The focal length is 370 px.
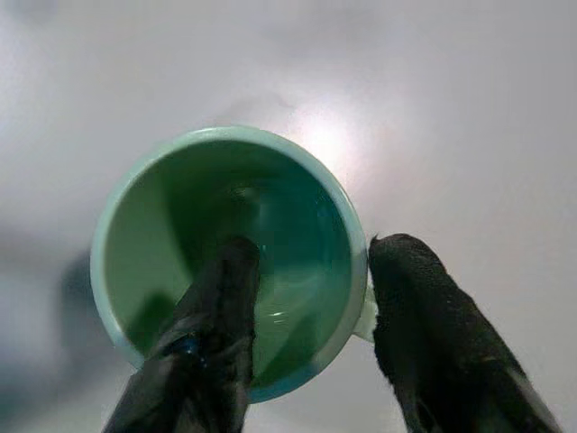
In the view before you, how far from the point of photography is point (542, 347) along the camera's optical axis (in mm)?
224

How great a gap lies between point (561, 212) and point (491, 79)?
98 mm

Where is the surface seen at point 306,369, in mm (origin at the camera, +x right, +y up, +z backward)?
(5, -47, -109)

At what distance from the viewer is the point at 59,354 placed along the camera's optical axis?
0.585ft

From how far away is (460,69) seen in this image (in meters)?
0.226

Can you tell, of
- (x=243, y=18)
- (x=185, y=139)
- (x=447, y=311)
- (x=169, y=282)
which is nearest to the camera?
(x=447, y=311)

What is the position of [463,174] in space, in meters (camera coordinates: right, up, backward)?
(0.105, 0.023, -0.220)

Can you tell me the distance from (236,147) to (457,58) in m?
0.179

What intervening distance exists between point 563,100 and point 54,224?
1.048 feet

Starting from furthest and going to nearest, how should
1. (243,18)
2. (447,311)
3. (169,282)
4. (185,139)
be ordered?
1. (243,18)
2. (169,282)
3. (185,139)
4. (447,311)

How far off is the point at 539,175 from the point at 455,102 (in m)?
0.075

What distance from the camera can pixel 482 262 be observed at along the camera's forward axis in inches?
8.56

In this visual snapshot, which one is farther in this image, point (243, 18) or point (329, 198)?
point (243, 18)

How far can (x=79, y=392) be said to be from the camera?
0.181m

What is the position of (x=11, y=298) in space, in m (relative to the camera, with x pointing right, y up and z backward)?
(-0.134, -0.041, -0.174)

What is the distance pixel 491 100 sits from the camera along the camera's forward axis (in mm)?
230

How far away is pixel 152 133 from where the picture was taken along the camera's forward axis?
0.628 feet

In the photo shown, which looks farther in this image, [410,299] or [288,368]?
[288,368]

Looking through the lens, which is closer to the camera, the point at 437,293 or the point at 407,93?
the point at 437,293

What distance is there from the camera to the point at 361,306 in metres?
0.110

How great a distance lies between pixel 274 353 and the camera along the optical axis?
0.128 m
